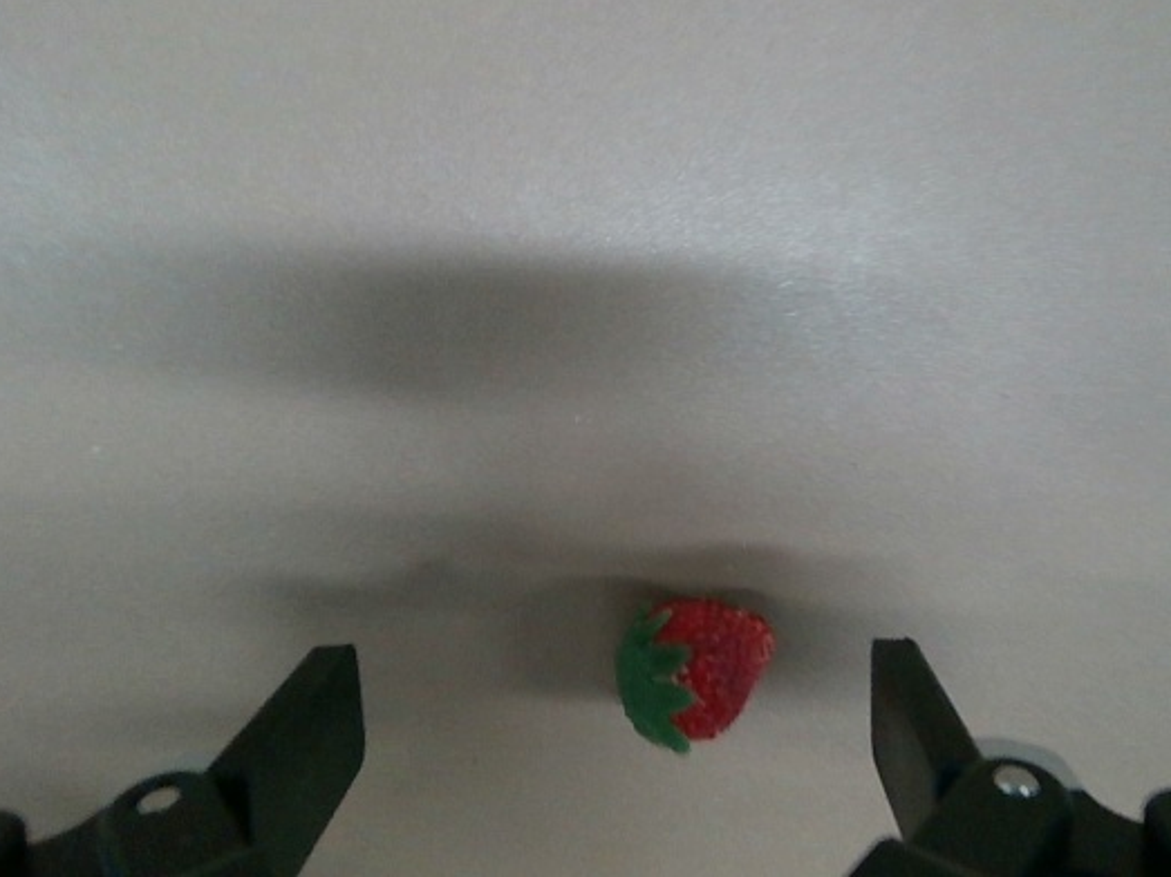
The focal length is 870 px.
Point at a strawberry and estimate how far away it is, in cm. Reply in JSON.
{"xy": [692, 658], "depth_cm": 18.7}
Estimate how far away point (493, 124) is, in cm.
19.6
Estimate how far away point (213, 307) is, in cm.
19.8
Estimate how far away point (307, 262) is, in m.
0.20
